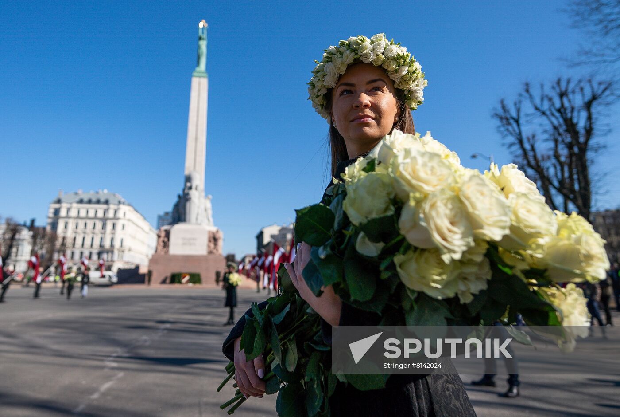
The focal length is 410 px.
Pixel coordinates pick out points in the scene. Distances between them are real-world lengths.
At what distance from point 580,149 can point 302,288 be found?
62.7 ft

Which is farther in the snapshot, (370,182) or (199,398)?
(199,398)

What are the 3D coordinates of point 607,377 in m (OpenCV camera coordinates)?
(4.78, 2.71, 6.52)

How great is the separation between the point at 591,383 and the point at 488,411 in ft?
8.36

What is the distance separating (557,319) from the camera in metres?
0.95

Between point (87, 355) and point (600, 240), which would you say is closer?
point (600, 240)

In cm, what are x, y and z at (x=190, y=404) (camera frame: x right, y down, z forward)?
(-138, 225, 466)

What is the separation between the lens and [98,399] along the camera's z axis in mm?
4781

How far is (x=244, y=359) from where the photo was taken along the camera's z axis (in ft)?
5.06

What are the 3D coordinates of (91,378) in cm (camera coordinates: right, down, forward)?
(-307, 237, 567)

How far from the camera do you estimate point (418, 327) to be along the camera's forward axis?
35.5 inches

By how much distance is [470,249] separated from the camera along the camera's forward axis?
34.7 inches

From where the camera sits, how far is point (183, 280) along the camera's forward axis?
34688 millimetres

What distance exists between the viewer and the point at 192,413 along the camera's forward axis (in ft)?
14.3

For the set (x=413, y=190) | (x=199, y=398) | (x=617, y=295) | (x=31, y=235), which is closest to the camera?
(x=413, y=190)

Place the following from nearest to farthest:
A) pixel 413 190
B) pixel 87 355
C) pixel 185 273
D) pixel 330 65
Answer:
1. pixel 413 190
2. pixel 330 65
3. pixel 87 355
4. pixel 185 273

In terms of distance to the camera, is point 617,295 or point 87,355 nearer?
point 87,355

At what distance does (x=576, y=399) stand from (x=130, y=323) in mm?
10731

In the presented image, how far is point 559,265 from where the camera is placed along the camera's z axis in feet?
2.95

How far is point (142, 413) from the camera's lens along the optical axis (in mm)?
4316

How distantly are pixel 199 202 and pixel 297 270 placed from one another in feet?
123

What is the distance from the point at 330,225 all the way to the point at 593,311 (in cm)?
1300

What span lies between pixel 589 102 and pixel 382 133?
1854cm
